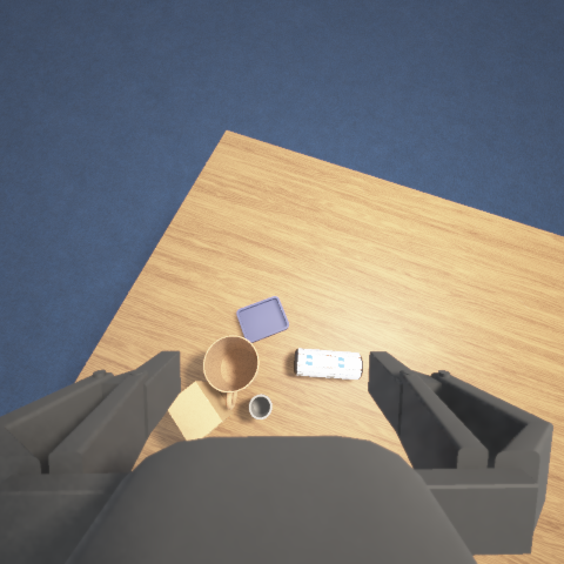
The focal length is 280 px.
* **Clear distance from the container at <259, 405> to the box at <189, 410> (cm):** 3.7
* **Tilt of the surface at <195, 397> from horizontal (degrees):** 1
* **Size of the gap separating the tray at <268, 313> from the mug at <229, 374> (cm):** 1.1
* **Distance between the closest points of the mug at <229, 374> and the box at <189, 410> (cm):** 0.7
